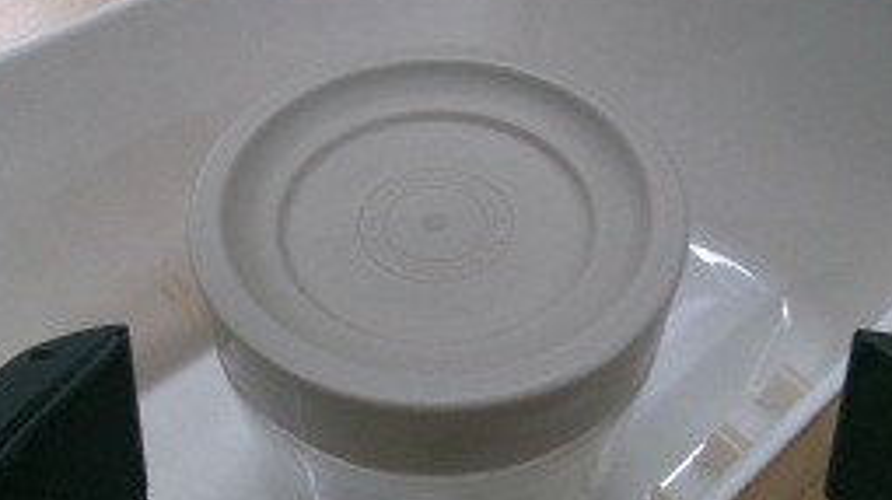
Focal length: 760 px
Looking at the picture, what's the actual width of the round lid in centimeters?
To fit around the round lid, the fingers should spread 7.2 cm.

